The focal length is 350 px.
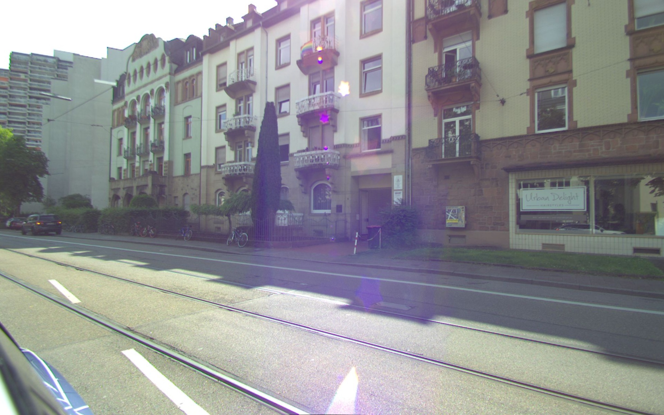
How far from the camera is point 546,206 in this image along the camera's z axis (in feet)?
48.8

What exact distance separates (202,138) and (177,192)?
608 centimetres

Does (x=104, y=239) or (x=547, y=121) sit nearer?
(x=547, y=121)

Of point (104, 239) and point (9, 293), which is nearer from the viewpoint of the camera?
point (9, 293)

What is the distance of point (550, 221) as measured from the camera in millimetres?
17593

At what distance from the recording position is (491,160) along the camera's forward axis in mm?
16287

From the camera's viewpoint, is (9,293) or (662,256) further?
(662,256)

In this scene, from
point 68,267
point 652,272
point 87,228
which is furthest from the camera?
point 87,228

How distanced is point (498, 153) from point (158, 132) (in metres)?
32.3

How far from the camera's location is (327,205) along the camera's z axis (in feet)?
73.9

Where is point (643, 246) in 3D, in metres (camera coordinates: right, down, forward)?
(11.90, 1.45, 12.99)

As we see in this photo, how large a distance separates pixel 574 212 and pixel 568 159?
403cm

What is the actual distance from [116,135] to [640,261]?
159ft

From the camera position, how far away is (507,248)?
15.7 meters

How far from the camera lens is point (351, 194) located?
20.9 m

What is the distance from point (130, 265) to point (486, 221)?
1487cm

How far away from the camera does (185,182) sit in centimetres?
3239

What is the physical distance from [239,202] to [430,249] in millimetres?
10523

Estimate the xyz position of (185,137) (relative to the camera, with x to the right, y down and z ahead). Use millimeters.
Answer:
(-13542, -6411, 33159)

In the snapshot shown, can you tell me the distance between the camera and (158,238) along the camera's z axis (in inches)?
908

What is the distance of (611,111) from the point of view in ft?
44.9

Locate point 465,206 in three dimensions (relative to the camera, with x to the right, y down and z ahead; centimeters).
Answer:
(674, 1, 1675)

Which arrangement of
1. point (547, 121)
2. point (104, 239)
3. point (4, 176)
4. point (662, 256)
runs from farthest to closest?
point (4, 176), point (104, 239), point (547, 121), point (662, 256)
